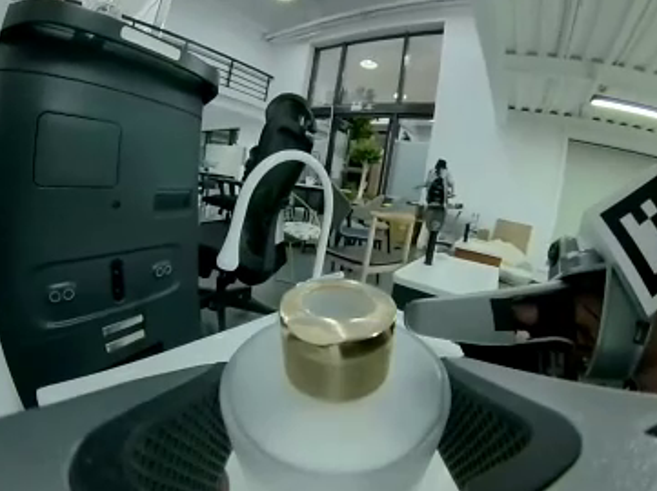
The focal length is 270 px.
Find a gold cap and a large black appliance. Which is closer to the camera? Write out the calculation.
Gold cap: at (335, 324), depth ≈ 5.9 cm
Large black appliance: at (90, 140), depth ≈ 37.1 cm
Comparison: 5.9 < 37.1
Answer: gold cap
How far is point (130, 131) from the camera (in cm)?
43.9
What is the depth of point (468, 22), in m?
4.015
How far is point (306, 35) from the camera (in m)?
5.613
